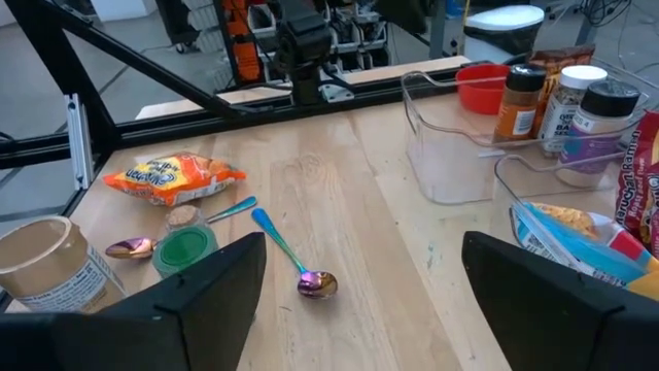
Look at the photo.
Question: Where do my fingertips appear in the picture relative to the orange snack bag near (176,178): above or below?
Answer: below

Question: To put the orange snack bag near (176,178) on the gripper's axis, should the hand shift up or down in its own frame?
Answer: down

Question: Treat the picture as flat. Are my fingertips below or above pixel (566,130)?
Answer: below

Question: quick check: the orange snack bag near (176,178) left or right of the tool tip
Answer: left

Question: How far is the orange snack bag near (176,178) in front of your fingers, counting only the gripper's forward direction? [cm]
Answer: 28.1

